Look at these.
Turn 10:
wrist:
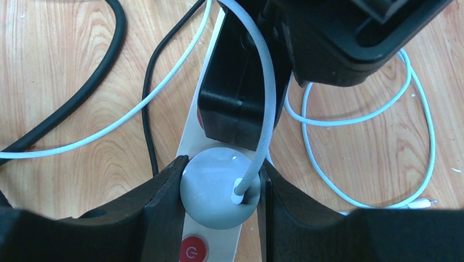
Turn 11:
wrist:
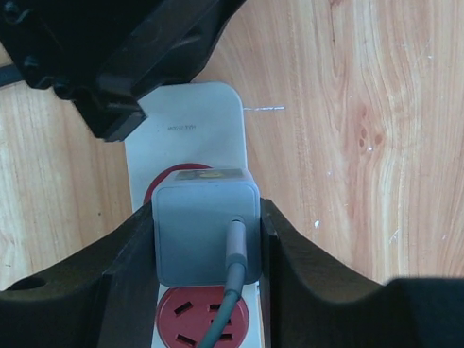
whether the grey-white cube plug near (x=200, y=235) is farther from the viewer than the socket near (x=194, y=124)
no
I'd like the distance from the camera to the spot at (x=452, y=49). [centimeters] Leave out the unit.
23.3
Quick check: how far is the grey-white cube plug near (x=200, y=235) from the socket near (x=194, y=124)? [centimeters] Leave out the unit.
4.9
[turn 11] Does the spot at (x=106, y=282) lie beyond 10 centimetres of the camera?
no
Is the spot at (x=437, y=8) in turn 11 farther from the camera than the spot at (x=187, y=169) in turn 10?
yes
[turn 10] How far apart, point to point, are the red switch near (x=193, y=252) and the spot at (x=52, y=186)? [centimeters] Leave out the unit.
10.0
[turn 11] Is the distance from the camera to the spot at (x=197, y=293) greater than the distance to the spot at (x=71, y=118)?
no
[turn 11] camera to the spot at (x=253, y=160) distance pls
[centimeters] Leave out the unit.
20.3
